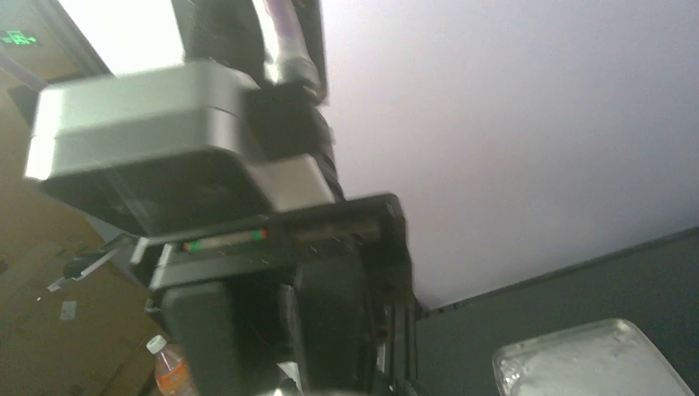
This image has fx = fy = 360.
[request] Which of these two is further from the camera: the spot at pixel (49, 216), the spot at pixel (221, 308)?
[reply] the spot at pixel (49, 216)
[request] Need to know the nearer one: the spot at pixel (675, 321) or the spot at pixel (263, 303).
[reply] the spot at pixel (263, 303)
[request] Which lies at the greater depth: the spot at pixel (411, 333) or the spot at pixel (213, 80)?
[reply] the spot at pixel (411, 333)
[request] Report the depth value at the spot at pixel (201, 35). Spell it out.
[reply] fourteen centimetres
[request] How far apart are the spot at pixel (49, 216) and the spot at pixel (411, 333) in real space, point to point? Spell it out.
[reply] two hundred forty-two centimetres
